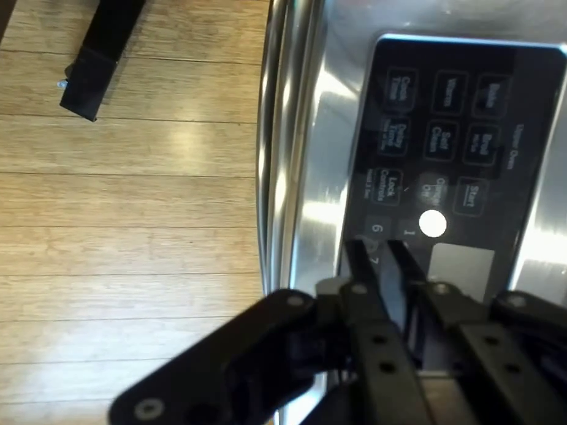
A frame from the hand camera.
The photo places the button display @ [450, 84] at a depth of 9 inches.
